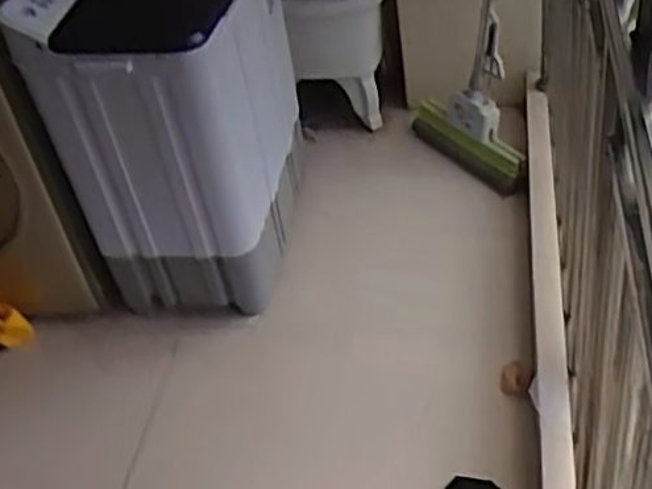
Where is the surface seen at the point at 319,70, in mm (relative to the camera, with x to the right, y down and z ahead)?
(-16, -420, 2094)

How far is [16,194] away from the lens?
1.703 metres

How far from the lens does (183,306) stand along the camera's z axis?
184.6 centimetres

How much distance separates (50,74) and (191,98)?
230mm

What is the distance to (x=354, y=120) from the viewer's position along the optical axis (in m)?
2.228

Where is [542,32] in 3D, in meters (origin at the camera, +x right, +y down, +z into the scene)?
(0.453, -0.445, 1.780)

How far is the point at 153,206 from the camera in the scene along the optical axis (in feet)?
5.474

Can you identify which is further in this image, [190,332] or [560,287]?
[190,332]

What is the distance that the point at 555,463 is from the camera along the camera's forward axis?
1402 millimetres

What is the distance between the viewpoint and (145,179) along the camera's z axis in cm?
162.7

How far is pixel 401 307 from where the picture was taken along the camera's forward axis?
203.3cm

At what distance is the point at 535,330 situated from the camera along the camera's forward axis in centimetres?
163.7

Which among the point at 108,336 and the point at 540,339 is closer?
the point at 540,339

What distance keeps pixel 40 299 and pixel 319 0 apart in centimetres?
85.3

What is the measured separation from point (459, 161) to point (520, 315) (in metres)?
0.485

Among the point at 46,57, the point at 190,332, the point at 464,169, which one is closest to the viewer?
the point at 46,57

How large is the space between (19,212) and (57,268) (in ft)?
0.450

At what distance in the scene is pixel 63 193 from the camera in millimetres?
1667

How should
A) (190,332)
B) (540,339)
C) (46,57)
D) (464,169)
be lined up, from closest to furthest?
(46,57) < (540,339) < (190,332) < (464,169)

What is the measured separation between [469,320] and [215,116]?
0.756 metres

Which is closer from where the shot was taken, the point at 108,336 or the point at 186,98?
the point at 186,98

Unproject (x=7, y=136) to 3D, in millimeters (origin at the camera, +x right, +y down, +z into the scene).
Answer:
(-548, -188, 1554)

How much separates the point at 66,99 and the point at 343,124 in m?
0.910
